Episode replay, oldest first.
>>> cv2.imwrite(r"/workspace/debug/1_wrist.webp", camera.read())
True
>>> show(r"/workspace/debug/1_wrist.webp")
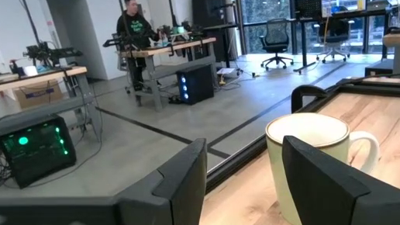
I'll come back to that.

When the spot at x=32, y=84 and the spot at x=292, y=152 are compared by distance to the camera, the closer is the spot at x=292, y=152.
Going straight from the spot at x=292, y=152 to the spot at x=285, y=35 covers 4.97 metres.
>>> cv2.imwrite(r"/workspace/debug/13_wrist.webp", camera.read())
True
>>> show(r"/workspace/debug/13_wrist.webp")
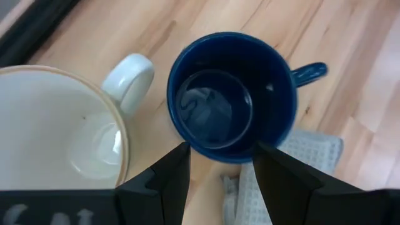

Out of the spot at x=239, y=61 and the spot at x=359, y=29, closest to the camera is the spot at x=239, y=61.
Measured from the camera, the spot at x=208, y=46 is 0.16 metres away.
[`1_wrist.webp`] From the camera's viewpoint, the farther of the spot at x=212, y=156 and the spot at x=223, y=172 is the spot at x=212, y=156.
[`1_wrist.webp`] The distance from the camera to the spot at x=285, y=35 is 4.57 metres.
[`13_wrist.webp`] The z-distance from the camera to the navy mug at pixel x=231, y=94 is 0.21 metres.
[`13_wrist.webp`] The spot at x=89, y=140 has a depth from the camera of 0.20 metres.
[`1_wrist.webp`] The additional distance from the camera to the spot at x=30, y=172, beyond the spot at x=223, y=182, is 1.76 metres.
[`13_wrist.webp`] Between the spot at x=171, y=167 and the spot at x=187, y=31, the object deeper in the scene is the spot at x=187, y=31.
